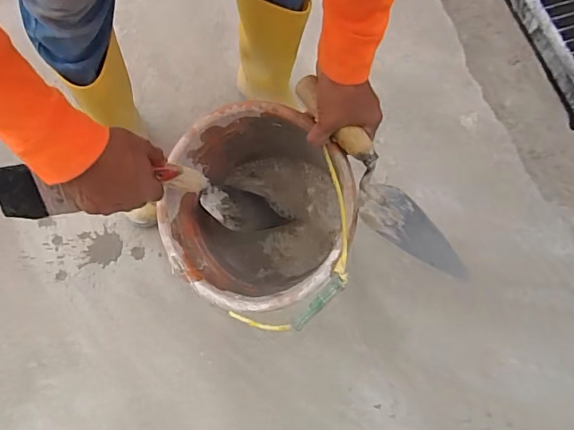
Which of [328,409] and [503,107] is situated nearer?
[328,409]

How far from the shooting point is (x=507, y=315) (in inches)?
36.32

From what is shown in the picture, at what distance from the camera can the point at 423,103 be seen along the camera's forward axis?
43.29 inches

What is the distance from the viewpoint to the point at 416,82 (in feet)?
3.68

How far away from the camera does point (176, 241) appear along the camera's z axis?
0.66 meters

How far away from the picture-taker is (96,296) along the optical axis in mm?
879

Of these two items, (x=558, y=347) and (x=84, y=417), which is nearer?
(x=84, y=417)

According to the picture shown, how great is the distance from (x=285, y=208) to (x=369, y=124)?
239 millimetres

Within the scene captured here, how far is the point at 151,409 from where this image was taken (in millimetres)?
817

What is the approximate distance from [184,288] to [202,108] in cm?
40.0

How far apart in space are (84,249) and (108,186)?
48.0 centimetres

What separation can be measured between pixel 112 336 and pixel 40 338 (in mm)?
132

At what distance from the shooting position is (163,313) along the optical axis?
0.88 meters

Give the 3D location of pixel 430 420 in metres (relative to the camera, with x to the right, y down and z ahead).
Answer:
(0.254, 0.366, 0.856)

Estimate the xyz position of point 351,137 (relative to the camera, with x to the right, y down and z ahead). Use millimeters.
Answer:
(77, -93, 572)

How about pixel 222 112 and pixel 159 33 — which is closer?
pixel 222 112

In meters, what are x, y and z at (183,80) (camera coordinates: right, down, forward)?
(-0.241, -0.313, 1.081)

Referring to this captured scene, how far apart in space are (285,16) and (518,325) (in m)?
0.70

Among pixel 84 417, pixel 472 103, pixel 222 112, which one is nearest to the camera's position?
pixel 222 112

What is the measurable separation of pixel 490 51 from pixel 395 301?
775 mm

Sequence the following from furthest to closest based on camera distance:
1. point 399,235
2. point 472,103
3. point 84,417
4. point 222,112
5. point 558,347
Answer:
1. point 472,103
2. point 558,347
3. point 84,417
4. point 222,112
5. point 399,235

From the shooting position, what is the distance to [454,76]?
111.5 centimetres

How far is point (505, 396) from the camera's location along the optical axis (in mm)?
872
